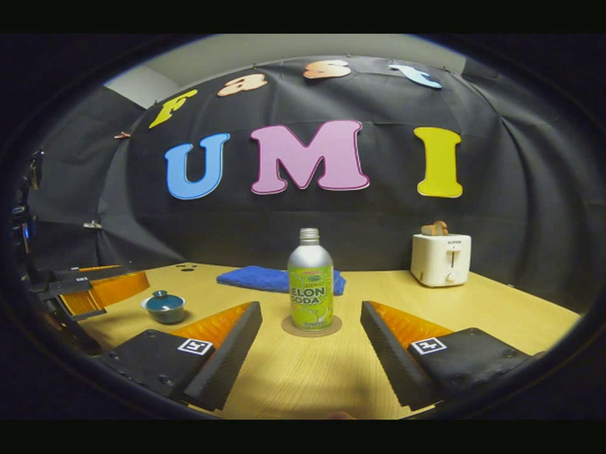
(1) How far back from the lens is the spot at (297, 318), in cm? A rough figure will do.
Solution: 27 centimeters
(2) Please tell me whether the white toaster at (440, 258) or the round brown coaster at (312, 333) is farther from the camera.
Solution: The white toaster
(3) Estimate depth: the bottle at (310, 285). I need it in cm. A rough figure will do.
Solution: 26 centimeters
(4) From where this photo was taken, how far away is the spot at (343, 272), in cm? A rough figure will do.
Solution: 63 centimeters
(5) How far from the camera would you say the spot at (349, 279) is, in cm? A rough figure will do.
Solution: 56 centimeters
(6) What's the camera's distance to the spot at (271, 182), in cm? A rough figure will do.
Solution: 61 centimeters
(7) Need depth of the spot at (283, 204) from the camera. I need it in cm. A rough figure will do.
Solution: 62 centimeters
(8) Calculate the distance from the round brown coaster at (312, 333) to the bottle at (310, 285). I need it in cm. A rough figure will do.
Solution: 9 centimeters
